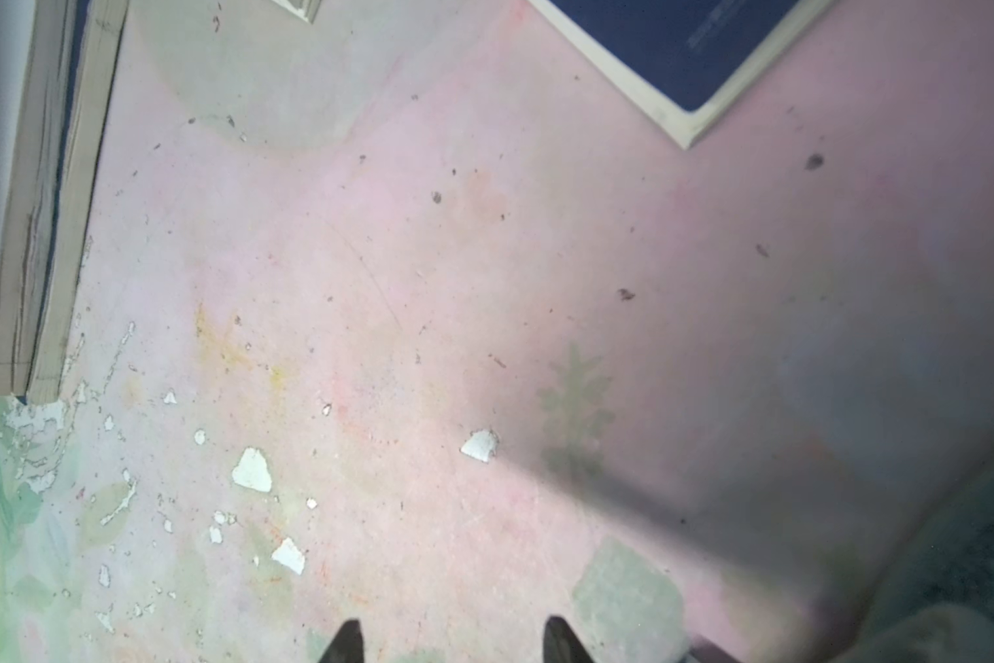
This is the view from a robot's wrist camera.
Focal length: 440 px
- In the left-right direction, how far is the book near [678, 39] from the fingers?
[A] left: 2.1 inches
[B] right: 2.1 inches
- [B] right: 2.1 inches
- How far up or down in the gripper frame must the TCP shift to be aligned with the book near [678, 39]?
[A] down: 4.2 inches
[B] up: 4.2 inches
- [B] up: 4.2 inches
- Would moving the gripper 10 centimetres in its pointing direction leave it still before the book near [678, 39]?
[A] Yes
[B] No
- [B] No
